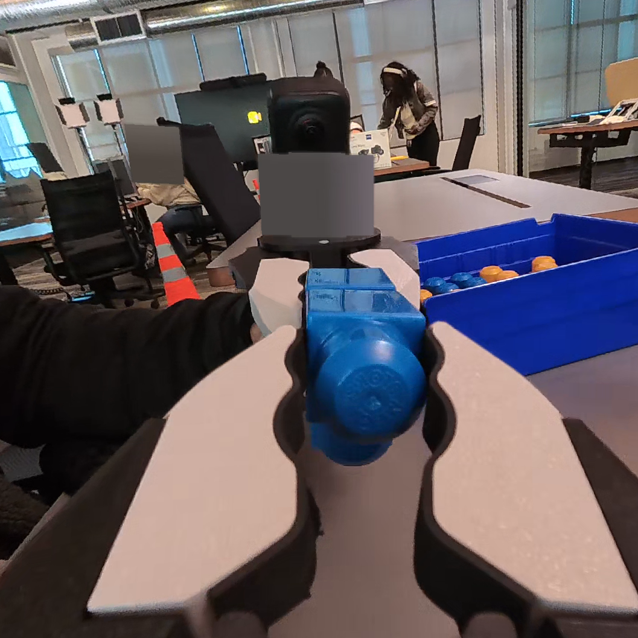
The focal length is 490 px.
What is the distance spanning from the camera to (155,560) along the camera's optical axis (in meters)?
0.067

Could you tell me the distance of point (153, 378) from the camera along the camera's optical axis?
0.400 metres

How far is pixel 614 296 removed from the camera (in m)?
0.420

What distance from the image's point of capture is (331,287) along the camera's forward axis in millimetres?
147

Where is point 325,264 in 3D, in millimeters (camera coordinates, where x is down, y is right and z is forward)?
(-28, 6, 280)

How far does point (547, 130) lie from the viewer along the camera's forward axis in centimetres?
355.5

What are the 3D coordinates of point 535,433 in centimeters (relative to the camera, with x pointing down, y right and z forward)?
(2.2, 4.1, 8.5)

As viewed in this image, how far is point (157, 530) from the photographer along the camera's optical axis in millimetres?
72

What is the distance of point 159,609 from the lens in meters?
0.061

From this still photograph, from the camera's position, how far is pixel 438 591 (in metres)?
0.069

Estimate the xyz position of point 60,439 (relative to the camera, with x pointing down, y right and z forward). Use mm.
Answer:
(109, -220, 438)

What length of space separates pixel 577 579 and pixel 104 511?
0.069 meters

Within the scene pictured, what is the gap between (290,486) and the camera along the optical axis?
77mm
